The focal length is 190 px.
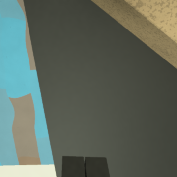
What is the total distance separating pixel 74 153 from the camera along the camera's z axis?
0.261 meters

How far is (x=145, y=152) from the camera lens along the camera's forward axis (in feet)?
0.873

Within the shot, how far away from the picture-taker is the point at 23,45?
221 mm

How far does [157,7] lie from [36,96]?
0.162 meters

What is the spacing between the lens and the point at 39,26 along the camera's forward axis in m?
0.217

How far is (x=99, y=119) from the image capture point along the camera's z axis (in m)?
0.250

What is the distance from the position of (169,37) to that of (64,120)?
0.153 metres

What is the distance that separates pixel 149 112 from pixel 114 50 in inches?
3.54

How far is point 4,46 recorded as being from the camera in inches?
8.66

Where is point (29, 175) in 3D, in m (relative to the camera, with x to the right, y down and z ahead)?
(-0.308, 0.459, 0.988)

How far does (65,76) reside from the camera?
0.767 feet

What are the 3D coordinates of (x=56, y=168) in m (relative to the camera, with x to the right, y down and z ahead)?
(-0.045, 0.111, 0.265)

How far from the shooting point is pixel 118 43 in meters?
0.228

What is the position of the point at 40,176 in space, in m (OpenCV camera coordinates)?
(-0.254, 0.460, 0.992)

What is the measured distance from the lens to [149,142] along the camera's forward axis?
263 millimetres

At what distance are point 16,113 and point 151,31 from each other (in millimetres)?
181
